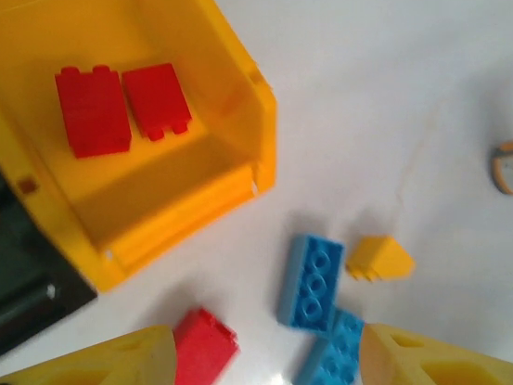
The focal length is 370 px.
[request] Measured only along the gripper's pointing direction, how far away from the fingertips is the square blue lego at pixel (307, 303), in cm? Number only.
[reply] 12.4
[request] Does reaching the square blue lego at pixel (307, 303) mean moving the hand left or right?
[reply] right
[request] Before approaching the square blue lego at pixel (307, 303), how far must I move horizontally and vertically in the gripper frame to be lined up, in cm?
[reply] right: 2.9, down: 9.2
